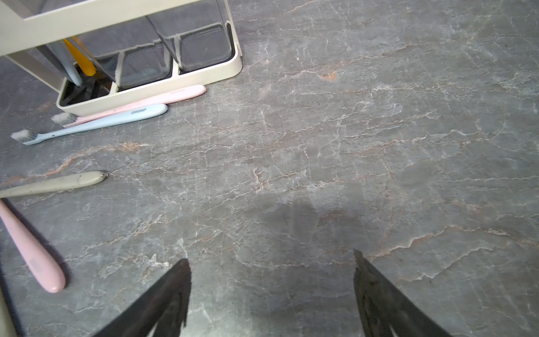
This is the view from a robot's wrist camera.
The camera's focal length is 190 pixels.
hand lateral shift for the pink toothbrush @ (64, 118) ... Left 25.0 centimeters.
the beige toothbrush @ (83, 179) lateral position vs fingertips ... Left 19.7 centimeters.
the beige toothbrush @ (83, 179) approach depth from the gripper tips ... 10.4 centimeters.
vertical gripper jog to the pink toothbrush @ (64, 118) in wrist frame ... Up 3.2 centimeters.
